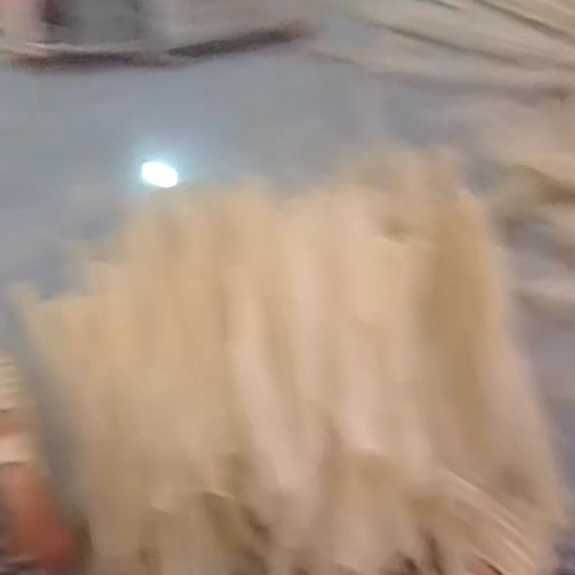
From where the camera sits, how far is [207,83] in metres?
0.769

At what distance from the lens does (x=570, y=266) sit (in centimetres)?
77.1

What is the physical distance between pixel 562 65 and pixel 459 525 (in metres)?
0.509

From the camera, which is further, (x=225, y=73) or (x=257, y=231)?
(x=225, y=73)

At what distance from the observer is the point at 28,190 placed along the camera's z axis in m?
0.737

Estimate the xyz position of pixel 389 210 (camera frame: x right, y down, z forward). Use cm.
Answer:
(9.4, -7.5, 71.0)

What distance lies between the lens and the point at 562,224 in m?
0.768

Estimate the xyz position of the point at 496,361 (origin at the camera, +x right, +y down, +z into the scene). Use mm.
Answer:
(187, 70, 683)

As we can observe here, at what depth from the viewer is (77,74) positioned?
74.7 cm

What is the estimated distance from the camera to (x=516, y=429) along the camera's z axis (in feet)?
2.221

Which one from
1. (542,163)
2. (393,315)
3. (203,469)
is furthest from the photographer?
(542,163)

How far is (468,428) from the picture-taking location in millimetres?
657

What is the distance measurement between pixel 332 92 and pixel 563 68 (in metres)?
0.252

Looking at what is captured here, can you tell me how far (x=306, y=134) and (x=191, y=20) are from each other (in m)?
0.177

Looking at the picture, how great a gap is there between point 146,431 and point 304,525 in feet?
0.498

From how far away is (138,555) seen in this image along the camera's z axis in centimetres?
58.0

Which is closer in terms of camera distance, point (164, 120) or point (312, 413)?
point (312, 413)

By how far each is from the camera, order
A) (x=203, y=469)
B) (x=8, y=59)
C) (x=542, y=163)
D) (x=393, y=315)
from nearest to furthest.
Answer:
1. (x=203, y=469)
2. (x=393, y=315)
3. (x=8, y=59)
4. (x=542, y=163)

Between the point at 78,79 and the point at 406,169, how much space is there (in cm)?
36.9

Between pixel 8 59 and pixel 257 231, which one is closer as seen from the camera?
pixel 257 231

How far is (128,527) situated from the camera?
578mm

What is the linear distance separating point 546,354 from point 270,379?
13.16 inches

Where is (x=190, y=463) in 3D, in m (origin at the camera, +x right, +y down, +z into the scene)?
(-0.084, 0.149, 0.570)
